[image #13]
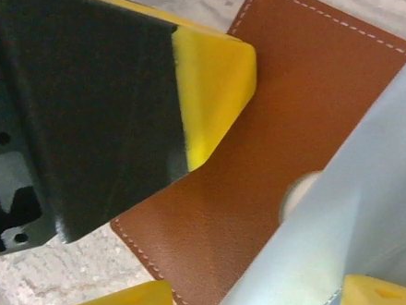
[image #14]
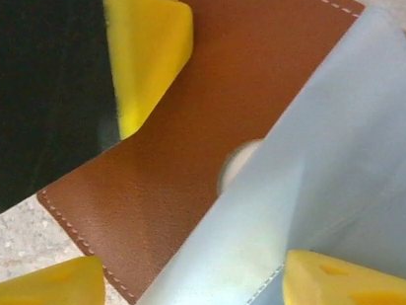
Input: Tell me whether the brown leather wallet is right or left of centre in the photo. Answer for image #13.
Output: Right
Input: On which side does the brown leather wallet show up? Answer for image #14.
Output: Right
